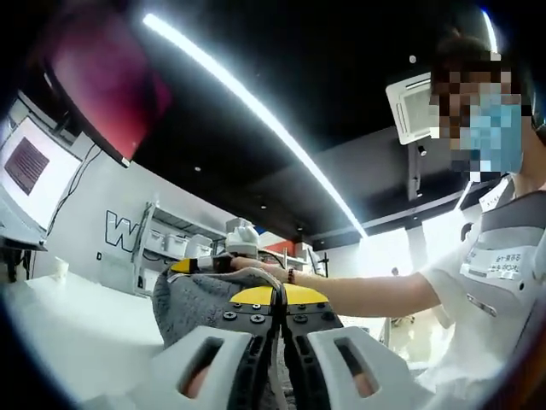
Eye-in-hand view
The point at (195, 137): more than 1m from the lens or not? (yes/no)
Yes.
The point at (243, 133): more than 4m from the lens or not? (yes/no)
No.
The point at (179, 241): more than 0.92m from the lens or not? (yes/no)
Yes.
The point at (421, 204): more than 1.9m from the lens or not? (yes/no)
Yes.
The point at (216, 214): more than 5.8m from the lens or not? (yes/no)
No.
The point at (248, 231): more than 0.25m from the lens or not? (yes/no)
Yes.
